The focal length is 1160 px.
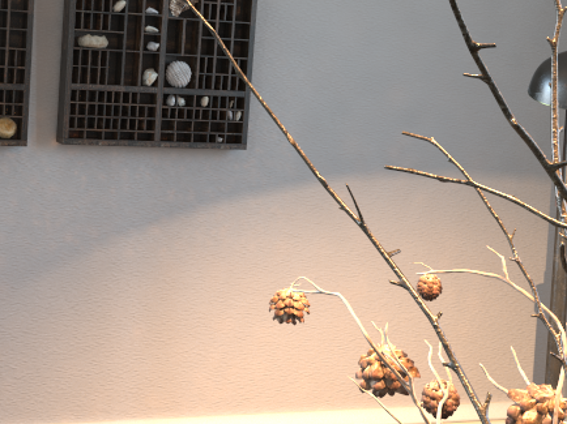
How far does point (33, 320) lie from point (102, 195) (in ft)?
1.12

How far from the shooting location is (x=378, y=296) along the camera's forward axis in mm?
3122

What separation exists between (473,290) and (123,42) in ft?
3.99

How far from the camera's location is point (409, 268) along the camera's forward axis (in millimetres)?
3153

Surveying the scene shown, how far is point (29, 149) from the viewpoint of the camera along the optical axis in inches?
105

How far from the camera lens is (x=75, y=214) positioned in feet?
8.99

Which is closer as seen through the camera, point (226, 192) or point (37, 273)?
point (37, 273)

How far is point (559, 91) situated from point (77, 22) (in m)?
1.33

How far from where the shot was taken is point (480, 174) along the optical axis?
3.21 m

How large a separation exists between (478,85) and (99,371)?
1.26 metres

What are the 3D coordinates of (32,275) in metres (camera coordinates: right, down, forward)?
(-0.60, 0.15, 2.71)

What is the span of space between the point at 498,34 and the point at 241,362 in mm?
1117

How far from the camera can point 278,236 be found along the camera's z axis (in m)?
2.98

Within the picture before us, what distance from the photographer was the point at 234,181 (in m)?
2.91

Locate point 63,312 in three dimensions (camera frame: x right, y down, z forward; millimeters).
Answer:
(-527, 243, 2756)

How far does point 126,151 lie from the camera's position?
2.78 meters

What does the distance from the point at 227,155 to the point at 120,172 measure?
28 cm

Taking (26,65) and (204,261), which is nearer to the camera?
(26,65)

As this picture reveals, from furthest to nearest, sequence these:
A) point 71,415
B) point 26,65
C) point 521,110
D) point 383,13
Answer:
point 521,110 > point 383,13 > point 71,415 > point 26,65

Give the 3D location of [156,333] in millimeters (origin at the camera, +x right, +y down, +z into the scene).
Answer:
(-315, 301, 2865)

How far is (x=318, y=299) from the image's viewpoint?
3.05 metres

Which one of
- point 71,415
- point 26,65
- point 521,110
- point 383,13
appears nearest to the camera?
point 26,65
